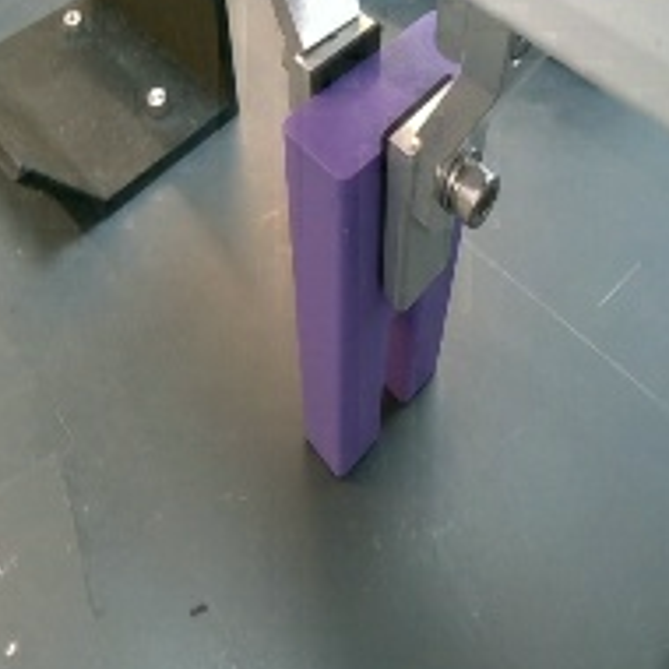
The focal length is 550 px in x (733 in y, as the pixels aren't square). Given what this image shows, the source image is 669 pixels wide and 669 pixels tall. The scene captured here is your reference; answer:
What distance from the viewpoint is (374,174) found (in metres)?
0.123

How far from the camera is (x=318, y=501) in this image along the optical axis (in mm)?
188

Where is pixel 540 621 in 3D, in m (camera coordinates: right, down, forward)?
(0.065, 0.068, 0.170)

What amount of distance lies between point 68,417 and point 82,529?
0.035 m

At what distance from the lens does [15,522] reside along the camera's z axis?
0.605 feet

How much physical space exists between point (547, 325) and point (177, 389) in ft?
0.486

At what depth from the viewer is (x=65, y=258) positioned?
0.237 meters

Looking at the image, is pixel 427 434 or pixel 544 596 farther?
pixel 427 434

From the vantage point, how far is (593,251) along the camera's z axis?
0.240 metres

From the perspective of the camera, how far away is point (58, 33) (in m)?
0.301

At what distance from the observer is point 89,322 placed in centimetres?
22.2

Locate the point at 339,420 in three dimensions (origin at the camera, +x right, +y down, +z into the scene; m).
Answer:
(0.002, 0.020, 0.173)

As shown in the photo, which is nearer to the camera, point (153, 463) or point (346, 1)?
point (346, 1)

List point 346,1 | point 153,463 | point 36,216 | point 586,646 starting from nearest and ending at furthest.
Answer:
point 346,1 → point 586,646 → point 153,463 → point 36,216

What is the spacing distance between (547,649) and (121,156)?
0.232 meters

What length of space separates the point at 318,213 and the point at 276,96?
17.7 centimetres

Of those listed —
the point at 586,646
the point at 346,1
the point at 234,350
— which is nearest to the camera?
the point at 346,1

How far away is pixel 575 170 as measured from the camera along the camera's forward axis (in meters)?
0.264

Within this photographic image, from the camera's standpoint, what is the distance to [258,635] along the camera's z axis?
16.9cm

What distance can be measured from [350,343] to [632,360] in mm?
130

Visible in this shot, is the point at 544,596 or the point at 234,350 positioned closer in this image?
the point at 544,596

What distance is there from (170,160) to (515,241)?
0.533 ft

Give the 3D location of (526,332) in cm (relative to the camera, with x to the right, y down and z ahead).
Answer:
(7.8, -0.1, 22.0)
